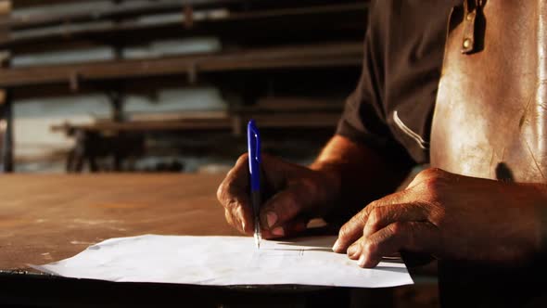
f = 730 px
Operator: How far apart are the white paper sheet at x=224, y=263 and the blue pen at x=255, y=174 in real space, point to point? [metres] Roughly is fine.
Robot: 0.14 m
Operator: Under 0.3 m from the camera, the white paper sheet? True or false?
Robot: false
Operator: Which one is less deep in the scene, the blue pen at x=255, y=174 or the surface at x=467, y=211?
Robot: the surface at x=467, y=211
Operator: What distance is there between the surface at x=467, y=211 and the surface at x=488, y=186? [metres] Roughly is fine.
Robot: 0.04 m
Operator: i need the depth for the surface at x=543, y=106
[metres] Roughly is fine.
Robot: 0.77 m
